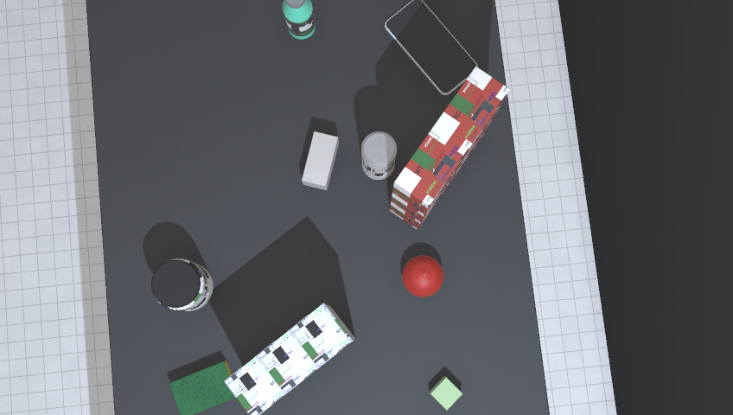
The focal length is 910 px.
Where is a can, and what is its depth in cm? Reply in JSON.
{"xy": [379, 155], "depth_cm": 134.9}
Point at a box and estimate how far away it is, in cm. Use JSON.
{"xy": [446, 147], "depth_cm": 119.3}
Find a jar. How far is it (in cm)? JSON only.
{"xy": [181, 284], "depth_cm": 134.7}
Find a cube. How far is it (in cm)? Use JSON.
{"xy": [445, 392], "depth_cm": 139.9}
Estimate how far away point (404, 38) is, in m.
1.50
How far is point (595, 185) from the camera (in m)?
2.05
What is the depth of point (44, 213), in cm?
214.7
